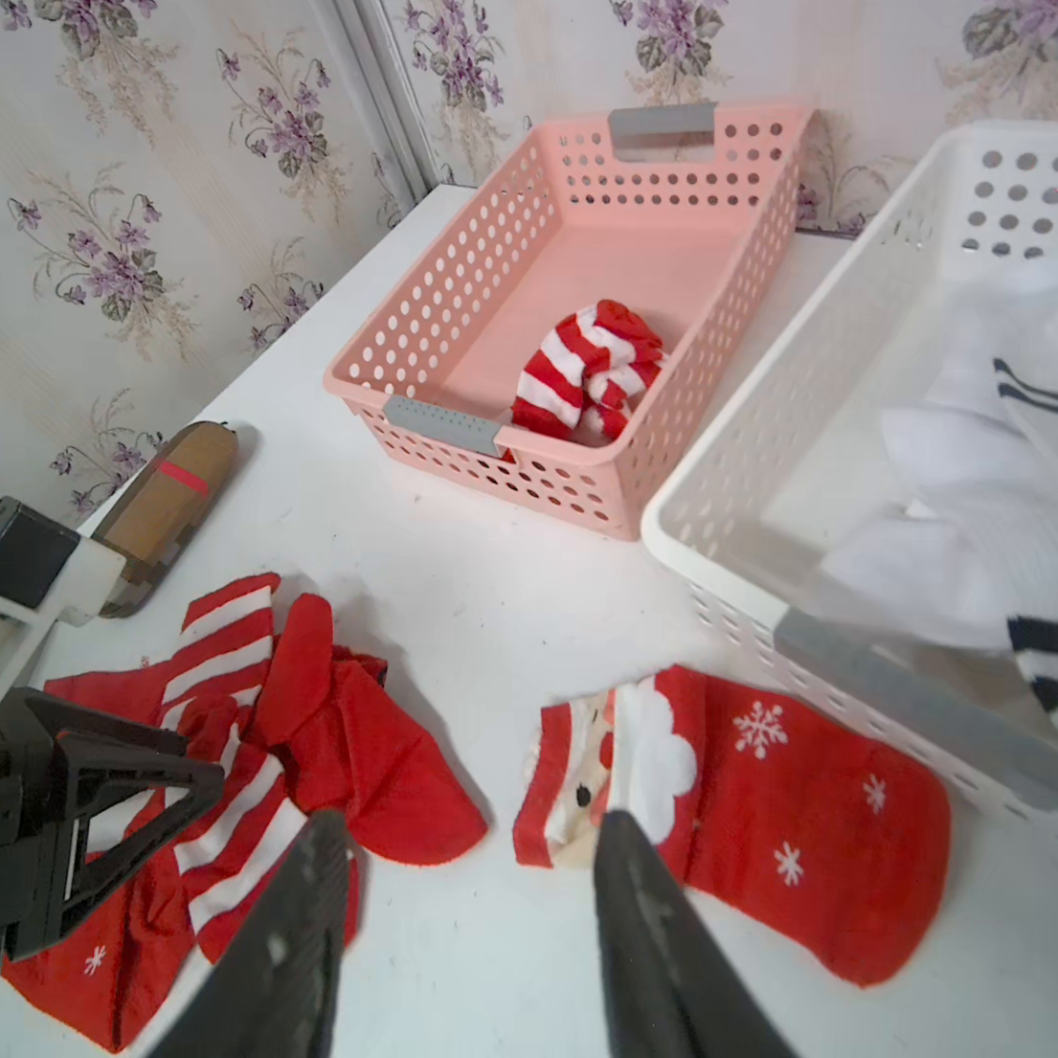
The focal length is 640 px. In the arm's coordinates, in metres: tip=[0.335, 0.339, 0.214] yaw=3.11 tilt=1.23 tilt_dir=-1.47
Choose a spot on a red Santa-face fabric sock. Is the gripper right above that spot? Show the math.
Red Santa-face fabric sock: at (800, 821)
Going straight down, the gripper lands at: (656, 1010)
Offset right in the picture ≈ 0.066 m
Offset up in the picture ≈ 0.051 m
Picture right, in the arm's axes = (cos(yaw), sin(yaw)) = (cos(3.11), sin(3.11)) = (-1.000, 0.032)
Picture up, in the arm's axes = (-sin(yaw), cos(yaw)) = (-0.032, -1.000)
Move = offset right × picture right + offset up × picture up = 0.066 × (-1.000, 0.032) + 0.051 × (-0.032, -1.000) = (-0.068, -0.049) m
Target = tip + move = (0.335, 0.339) + (-0.068, -0.049) = (0.267, 0.290) m
Length of the move = √((-0.068)² + (-0.049)²) = 0.084 m
Lined up (within 0.02 m)? 0.084 ≥ 0.02, so no
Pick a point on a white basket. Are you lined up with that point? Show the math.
White basket: at (781, 477)
Going straight down, the gripper lands at: (656, 1010)
Offset right in the picture ≈ 0.108 m
Offset up in the picture ≈ 0.205 m
Picture right, in the arm's axes = (cos(yaw), sin(yaw)) = (cos(3.11), sin(3.11)) = (-1.000, 0.032)
Picture up, in the arm's axes = (-sin(yaw), cos(yaw)) = (-0.032, -1.000)
Move = offset right × picture right + offset up × picture up = 0.108 × (-1.000, 0.032) + 0.205 × (-0.032, -1.000) = (-0.115, -0.202) m
Target = tip + move = (0.335, 0.339) + (-0.115, -0.202) = (0.220, 0.137) m
Length of the move = √((-0.115)² + (-0.202)²) = 0.232 m
Lined up (within 0.02 m)? 0.232 ≥ 0.02, so no
